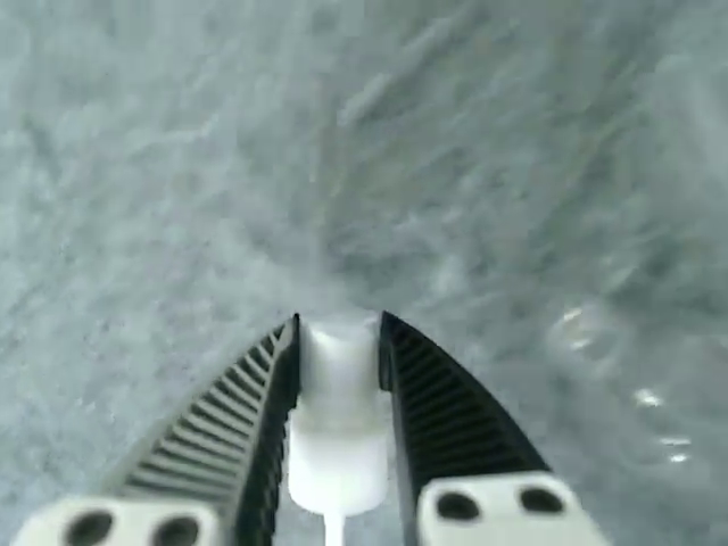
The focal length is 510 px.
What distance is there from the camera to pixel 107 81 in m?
0.151

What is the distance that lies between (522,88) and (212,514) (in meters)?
0.124

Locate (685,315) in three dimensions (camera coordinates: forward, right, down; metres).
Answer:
(0.143, 0.090, 0.011)

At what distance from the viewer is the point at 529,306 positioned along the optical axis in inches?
5.81

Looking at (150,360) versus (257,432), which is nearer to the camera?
(257,432)

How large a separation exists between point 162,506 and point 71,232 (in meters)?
0.118

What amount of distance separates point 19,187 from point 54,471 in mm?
98

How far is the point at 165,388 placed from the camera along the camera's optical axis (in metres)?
0.167

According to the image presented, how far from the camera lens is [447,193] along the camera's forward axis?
0.474ft

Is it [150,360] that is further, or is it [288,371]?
[150,360]

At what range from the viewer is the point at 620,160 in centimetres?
13.8

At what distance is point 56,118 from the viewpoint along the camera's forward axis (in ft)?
0.508

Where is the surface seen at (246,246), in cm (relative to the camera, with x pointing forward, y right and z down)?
(15.5, -3.5, -0.9)

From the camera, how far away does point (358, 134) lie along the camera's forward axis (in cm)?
14.4

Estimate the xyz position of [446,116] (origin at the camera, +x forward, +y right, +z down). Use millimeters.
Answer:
(141, 23, -44)

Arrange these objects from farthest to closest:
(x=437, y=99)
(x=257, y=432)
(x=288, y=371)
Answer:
(x=437, y=99), (x=288, y=371), (x=257, y=432)

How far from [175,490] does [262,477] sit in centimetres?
1.4

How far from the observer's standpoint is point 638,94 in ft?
0.441

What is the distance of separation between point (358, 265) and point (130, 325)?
0.077 m

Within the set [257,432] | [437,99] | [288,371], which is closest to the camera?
[257,432]

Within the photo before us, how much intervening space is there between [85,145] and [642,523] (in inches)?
8.01

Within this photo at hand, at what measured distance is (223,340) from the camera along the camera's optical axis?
6.35 inches

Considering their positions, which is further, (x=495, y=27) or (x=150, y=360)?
(x=150, y=360)
